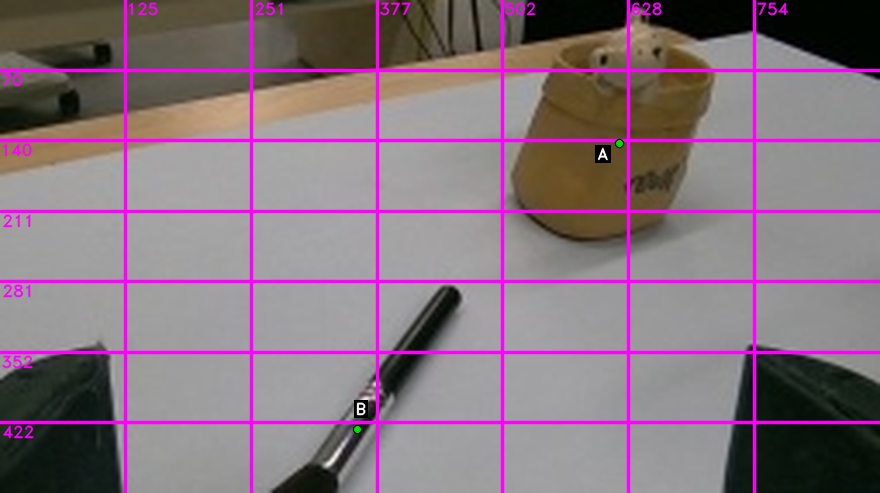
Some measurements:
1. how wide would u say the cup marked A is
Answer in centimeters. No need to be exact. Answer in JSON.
{"value_cm": 7}
